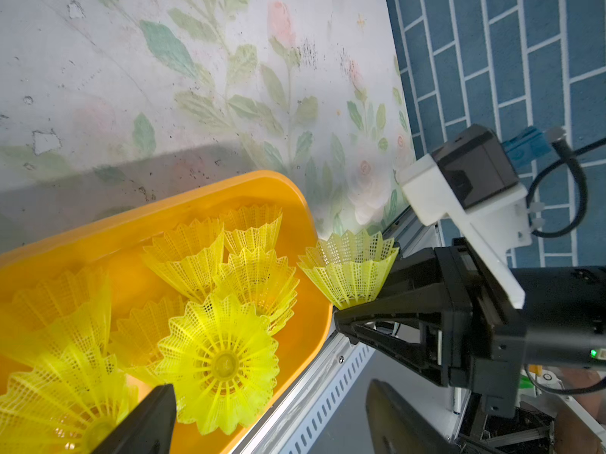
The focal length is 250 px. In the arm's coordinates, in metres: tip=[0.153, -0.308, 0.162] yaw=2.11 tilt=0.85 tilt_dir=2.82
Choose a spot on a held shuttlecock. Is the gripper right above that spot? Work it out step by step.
Held shuttlecock: at (349, 267)
Spot straight below the gripper: (177, 331)
Offset right in the picture ≈ 0.104 m
Offset up in the picture ≈ 0.037 m
Picture right, in the arm's axes = (cos(yaw), sin(yaw)) = (cos(2.11), sin(2.11)) = (-0.513, 0.858)
Picture up, in the arm's axes = (-sin(yaw), cos(yaw)) = (-0.858, -0.513)
Move = offset right · picture right + offset up · picture up = 0.104 · (-0.513, 0.858) + 0.037 · (-0.858, -0.513) = (-0.085, 0.070) m
Target = tip + move = (0.153, -0.308) + (-0.085, 0.070) = (0.068, -0.238) m
Length of the move = √((-0.085)² + 0.070²) = 0.110 m
Lined up (within 0.02 m)? 0.110 ≥ 0.02, so no
